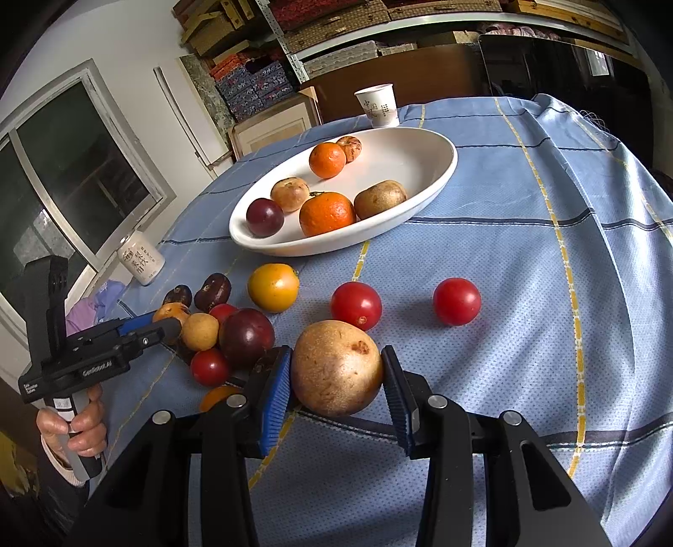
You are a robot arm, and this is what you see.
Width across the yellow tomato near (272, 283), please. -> About 3.7 cm
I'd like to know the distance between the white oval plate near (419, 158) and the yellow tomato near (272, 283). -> About 22.1 cm
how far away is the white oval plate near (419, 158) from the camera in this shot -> About 26.5 cm
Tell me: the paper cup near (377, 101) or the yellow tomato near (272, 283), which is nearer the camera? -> The yellow tomato
